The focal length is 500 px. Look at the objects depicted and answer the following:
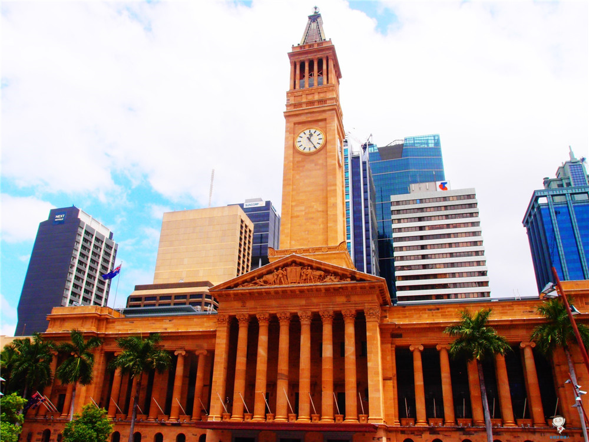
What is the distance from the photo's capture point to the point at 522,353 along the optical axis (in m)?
48.2

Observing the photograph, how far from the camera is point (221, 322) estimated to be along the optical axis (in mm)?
52094

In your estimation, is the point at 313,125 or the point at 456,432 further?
the point at 313,125

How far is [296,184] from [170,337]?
23.8 metres

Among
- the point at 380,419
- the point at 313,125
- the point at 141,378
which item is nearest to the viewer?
the point at 380,419

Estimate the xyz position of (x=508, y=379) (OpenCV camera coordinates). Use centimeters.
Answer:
(2095, 1557, 4897)

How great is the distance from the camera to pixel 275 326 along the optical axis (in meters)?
55.5

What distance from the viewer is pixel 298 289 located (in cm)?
5022

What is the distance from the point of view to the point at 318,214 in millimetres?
60688

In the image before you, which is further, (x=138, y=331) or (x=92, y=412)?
(x=138, y=331)

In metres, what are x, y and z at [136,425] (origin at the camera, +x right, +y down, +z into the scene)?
(-16.95, 21.88, 53.50)

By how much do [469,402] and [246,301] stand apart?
25873mm

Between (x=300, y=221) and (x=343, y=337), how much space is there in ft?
49.5

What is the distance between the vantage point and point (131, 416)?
54656mm

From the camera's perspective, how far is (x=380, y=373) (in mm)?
46594

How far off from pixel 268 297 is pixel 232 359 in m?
9.33

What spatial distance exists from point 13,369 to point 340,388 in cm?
3516

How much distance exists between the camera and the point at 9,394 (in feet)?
170

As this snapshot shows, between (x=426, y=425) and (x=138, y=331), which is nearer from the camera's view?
(x=426, y=425)

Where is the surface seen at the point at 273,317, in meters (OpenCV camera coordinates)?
(-2.19, 10.06, 52.16)

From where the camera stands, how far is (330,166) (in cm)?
6225

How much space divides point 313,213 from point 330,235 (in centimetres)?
404

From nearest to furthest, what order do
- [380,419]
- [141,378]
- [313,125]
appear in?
[380,419], [141,378], [313,125]
